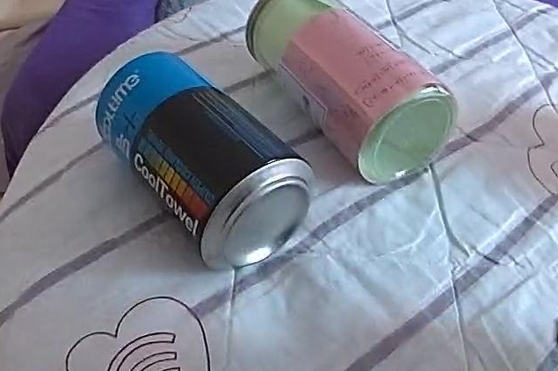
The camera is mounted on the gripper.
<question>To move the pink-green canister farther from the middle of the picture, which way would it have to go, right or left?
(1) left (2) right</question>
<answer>(2) right</answer>
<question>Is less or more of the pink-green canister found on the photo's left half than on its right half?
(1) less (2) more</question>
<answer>(1) less</answer>
